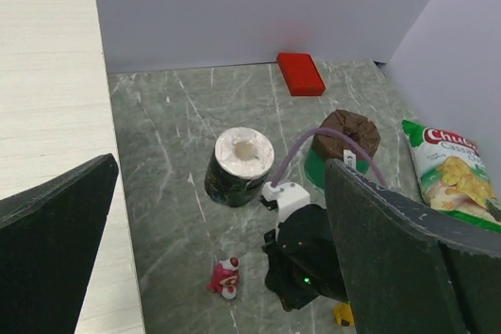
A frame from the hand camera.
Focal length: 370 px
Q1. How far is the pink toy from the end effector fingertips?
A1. 0.425 m

